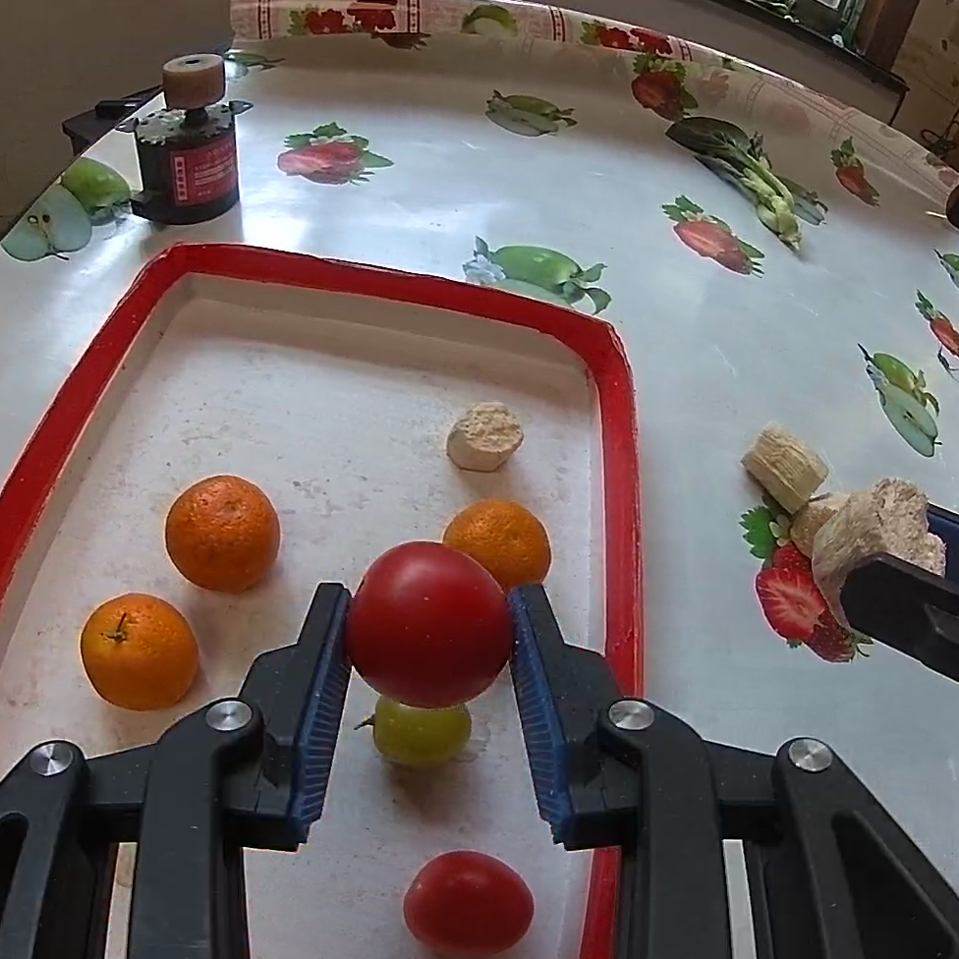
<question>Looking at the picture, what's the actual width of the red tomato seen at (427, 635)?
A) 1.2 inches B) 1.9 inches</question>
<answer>A)</answer>
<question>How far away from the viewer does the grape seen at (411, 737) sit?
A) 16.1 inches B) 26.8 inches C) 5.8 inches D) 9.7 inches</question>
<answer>C)</answer>
